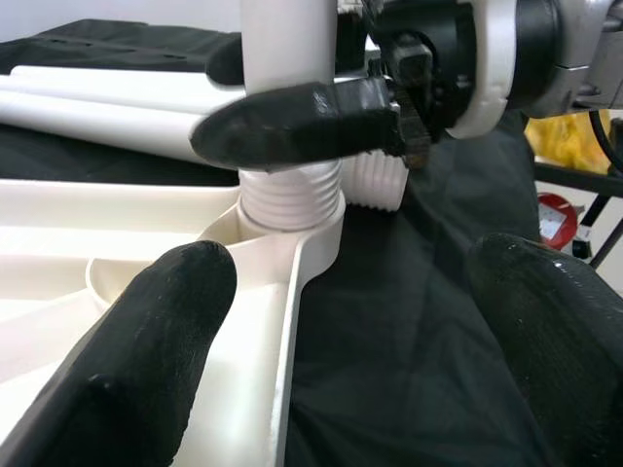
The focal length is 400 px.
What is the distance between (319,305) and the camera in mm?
192

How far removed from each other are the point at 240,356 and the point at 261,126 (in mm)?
93

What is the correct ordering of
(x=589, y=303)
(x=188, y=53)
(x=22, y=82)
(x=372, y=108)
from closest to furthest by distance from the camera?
1. (x=589, y=303)
2. (x=372, y=108)
3. (x=22, y=82)
4. (x=188, y=53)

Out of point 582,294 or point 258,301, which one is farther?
point 258,301

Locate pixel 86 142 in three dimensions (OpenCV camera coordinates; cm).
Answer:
(-17.9, -6.9, 29.7)

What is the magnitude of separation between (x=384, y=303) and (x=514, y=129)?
0.730 ft

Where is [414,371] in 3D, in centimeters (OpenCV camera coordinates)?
(3.9, 5.8, 16.4)

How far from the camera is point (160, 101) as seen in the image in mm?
308

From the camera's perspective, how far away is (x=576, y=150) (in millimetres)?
757

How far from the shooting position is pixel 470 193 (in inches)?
10.25

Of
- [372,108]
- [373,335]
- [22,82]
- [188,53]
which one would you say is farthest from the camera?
[188,53]

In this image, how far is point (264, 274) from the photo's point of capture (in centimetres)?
19.0

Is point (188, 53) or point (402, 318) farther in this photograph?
point (188, 53)

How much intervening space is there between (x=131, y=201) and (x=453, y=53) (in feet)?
0.561

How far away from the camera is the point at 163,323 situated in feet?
0.213

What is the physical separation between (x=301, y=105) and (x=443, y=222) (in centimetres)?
13.8

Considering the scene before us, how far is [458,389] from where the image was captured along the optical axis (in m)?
0.159

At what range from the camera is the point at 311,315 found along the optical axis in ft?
0.614

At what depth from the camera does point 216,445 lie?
0.455ft

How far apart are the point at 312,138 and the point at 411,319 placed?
0.323ft

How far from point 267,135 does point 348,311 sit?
0.307 feet

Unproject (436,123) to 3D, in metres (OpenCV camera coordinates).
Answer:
(0.044, -0.042, 0.151)

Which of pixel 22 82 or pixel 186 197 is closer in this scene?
pixel 186 197
